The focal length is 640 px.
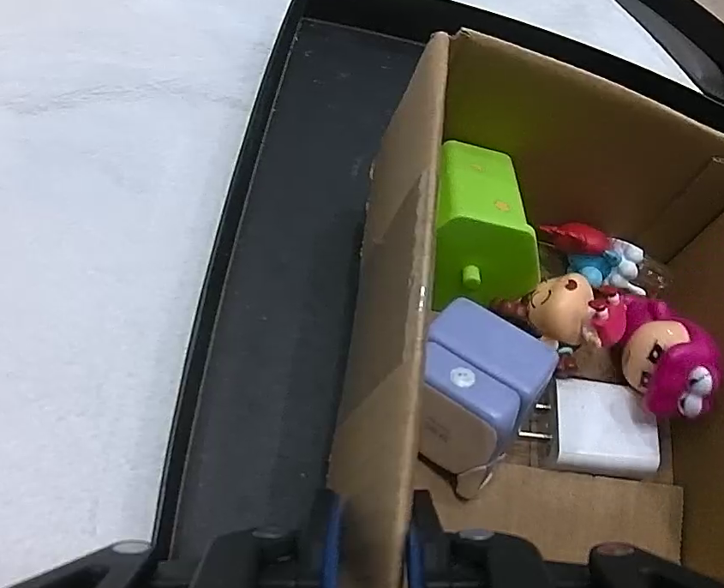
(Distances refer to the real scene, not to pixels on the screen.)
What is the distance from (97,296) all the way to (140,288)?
0.69 inches

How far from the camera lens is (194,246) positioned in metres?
0.252

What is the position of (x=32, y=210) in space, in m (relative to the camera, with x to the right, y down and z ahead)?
(-0.139, -0.038, 0.243)

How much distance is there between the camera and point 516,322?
238 mm

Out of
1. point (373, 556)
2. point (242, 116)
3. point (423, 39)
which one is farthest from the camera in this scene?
point (423, 39)

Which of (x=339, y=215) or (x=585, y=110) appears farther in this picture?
(x=339, y=215)

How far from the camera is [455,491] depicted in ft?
0.677

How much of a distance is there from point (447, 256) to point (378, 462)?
99 mm

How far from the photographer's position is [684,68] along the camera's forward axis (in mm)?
476

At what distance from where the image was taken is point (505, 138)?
236 mm

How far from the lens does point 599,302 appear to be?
245 millimetres

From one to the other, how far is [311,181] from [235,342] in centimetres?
8.4

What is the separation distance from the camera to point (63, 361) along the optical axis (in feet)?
0.703

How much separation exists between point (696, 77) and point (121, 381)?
0.503 m

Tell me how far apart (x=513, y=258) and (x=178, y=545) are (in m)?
0.150

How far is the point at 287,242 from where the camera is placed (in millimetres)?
258

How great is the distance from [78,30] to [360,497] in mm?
294

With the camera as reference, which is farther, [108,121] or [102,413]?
[108,121]

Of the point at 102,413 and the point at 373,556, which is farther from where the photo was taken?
the point at 102,413

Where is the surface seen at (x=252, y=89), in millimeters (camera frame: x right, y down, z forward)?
(-54, -102, 305)

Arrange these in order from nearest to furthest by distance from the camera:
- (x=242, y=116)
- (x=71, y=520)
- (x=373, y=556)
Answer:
1. (x=373, y=556)
2. (x=71, y=520)
3. (x=242, y=116)

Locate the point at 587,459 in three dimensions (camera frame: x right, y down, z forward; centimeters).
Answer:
(8.2, 5.9, 21.6)

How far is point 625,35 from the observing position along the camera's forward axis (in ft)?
1.395
